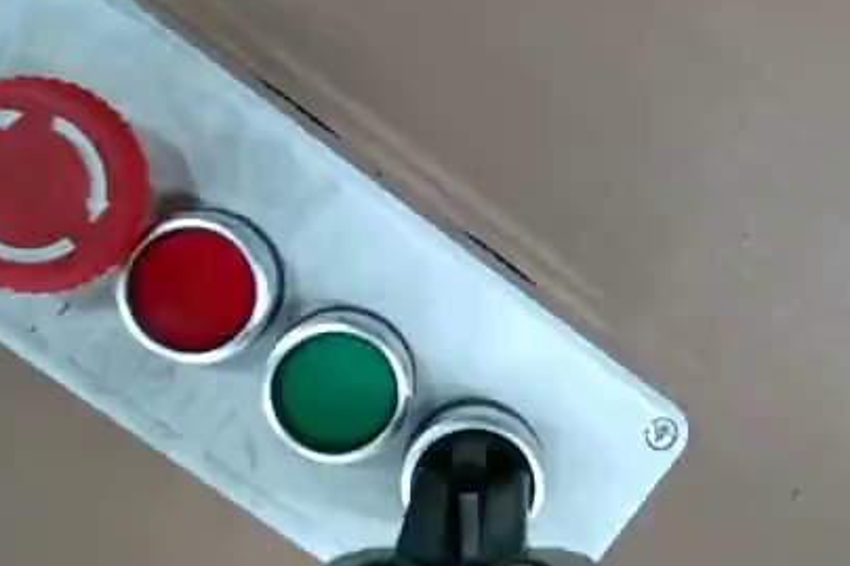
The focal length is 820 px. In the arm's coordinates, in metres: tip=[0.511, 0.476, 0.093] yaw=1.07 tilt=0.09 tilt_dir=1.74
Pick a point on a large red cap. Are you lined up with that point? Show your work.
Large red cap: pixel (26, 184)
Spot straight below the gripper: (475, 390)
Error right in the image ≈ -0.078 m
Error up in the image ≈ 0.062 m
Image right, in the arm's axes = (cos(yaw), sin(yaw)) = (cos(1.07), sin(1.07)) = (0.480, 0.877)
Image up, in the arm's axes = (-sin(yaw), cos(yaw)) = (-0.877, 0.480)
Move = error right × image right + error up × image up = -0.078 × (0.480, 0.877) + 0.062 × (-0.877, 0.480) = (-0.092, -0.039) m
New position = tip + move = (0.511, 0.476) + (-0.092, -0.039) = (0.419, 0.437) m
Length of the move = √((-0.092)² + (-0.039)²) = 0.100 m
Lined up (within 0.02 m)? 0.100 ≥ 0.02, so no
